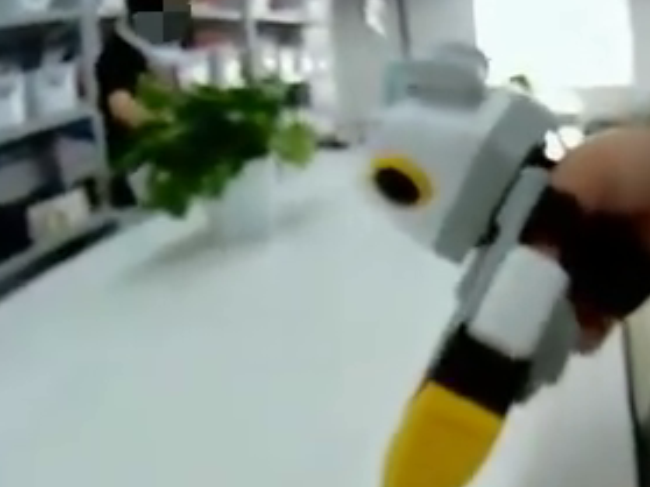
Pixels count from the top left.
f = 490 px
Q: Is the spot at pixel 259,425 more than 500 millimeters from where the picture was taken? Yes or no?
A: No
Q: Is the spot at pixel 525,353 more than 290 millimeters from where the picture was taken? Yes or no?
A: No
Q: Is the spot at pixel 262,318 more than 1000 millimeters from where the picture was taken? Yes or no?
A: No
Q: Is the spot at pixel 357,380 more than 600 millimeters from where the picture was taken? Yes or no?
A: No
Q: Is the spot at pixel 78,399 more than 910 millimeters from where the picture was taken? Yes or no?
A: No
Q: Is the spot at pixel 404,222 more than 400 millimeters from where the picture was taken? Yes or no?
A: No
